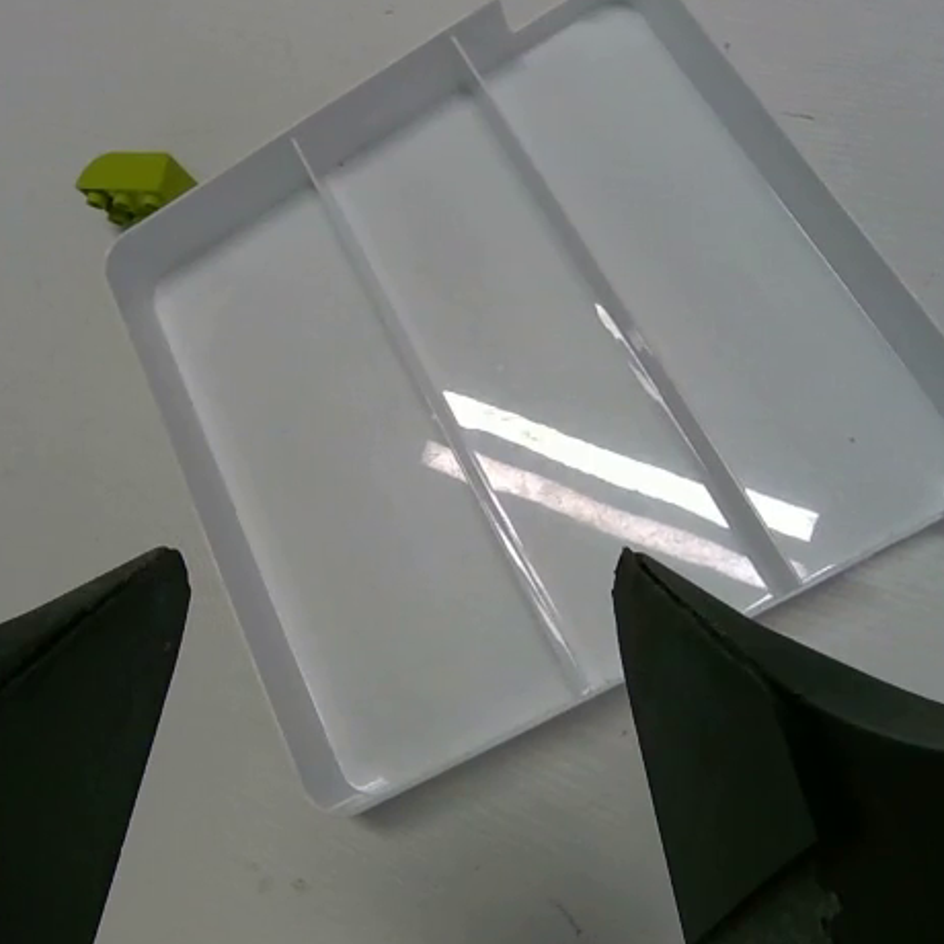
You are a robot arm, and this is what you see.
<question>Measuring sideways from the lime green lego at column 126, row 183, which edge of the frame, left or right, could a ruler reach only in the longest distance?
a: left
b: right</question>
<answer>b</answer>
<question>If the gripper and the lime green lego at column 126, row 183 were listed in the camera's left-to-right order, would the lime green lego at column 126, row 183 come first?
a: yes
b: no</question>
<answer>a</answer>
